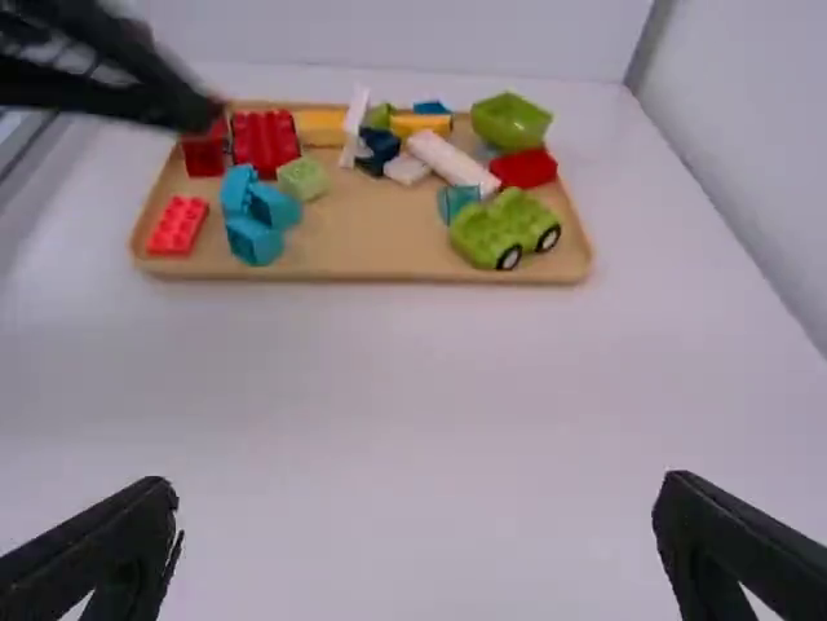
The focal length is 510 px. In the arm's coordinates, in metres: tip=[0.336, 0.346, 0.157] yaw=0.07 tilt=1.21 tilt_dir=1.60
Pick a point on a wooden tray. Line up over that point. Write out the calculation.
Wooden tray: at (389, 258)
Going straight down, the gripper lands: below the image
Gap right in the image ≈ -0.005 m
Gap up in the image ≈ 0.285 m
Image right, in the arm's axes = (cos(yaw), sin(yaw)) = (cos(0.07), sin(0.07)) = (0.998, 0.070)
Image up, in the arm's axes = (-sin(yaw), cos(yaw)) = (-0.070, 0.998)
Move = gap right × image right + gap up × image up = -0.005 × (0.998, 0.070) + 0.285 × (-0.070, 0.998) = (-0.025, 0.284) m
Target = tip + move = (0.336, 0.346) + (-0.025, 0.284) = (0.311, 0.630) m
Length of the move = √((-0.025)² + 0.284²) = 0.285 m
Lined up before the move (within 0.02 m)? 0.285 ≥ 0.02, so no
